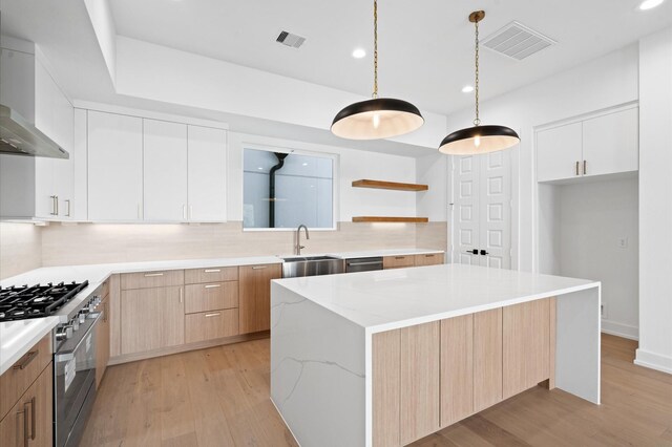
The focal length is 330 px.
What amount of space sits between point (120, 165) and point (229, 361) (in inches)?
85.0

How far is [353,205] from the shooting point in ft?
16.6

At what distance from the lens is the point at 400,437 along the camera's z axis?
1.62 metres

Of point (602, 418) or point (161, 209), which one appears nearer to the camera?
point (602, 418)

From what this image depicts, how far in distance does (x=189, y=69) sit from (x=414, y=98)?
2754mm

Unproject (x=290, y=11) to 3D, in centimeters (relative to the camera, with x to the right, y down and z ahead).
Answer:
(-36, -168, 261)

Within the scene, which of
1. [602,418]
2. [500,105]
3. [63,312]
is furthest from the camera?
[500,105]

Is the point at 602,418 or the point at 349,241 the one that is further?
the point at 349,241

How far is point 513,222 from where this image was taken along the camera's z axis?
4.20 meters

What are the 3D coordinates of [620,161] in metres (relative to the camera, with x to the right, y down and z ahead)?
(2.82, -0.62, 3.28)

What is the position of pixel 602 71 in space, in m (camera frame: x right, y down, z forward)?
(2.73, -1.56, 3.39)

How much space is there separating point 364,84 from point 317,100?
1.94 feet

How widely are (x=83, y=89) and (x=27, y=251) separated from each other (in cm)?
146

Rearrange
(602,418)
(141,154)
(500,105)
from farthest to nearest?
(500,105)
(141,154)
(602,418)

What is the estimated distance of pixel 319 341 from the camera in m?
1.68

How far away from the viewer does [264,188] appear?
4402mm

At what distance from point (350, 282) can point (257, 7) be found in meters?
2.22

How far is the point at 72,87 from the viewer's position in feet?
9.03

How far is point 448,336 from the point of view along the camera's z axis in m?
1.83

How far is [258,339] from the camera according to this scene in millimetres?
3693

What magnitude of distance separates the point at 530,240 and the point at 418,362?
3.12 m

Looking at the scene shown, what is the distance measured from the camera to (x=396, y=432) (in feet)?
5.24
